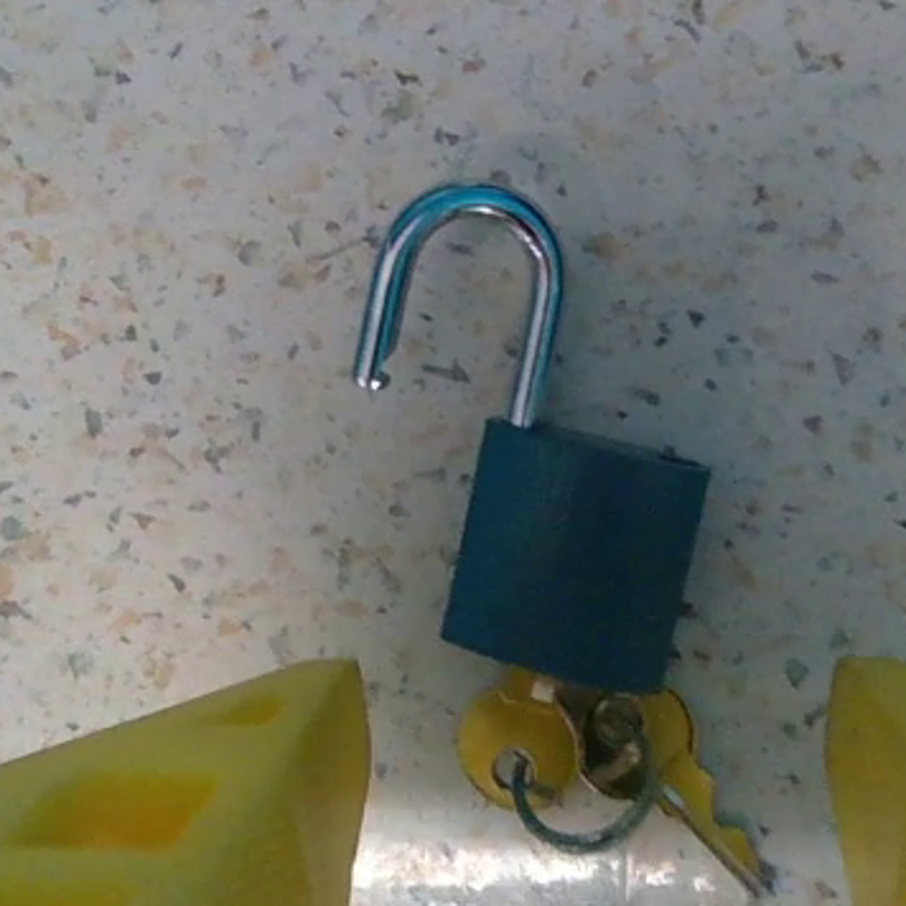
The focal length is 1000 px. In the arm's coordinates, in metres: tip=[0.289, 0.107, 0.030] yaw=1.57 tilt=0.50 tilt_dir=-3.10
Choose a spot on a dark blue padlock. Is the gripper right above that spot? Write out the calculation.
Dark blue padlock: pixel (573, 548)
Spot straight below the gripper: (597, 684)
Offset right in the image ≈ -0.002 m
Offset up in the image ≈ 0.014 m
Image right, in the arm's axes = (cos(yaw), sin(yaw)) = (cos(1.57), sin(1.57)) = (0.001, 1.000)
Image up, in the arm's axes = (-sin(yaw), cos(yaw)) = (-1.000, 0.001)
Move = offset right × image right + offset up × image up = -0.002 × (0.001, 1.000) + 0.014 × (-1.000, 0.001) = (-0.014, -0.002) m
Target = tip + move = (0.289, 0.107) + (-0.014, -0.002) = (0.275, 0.105) m
Distance to move = √((-0.014)² + (-0.002)²) = 0.014 m
Lined up (within 0.02 m)? 0.014 < 0.02, so yes
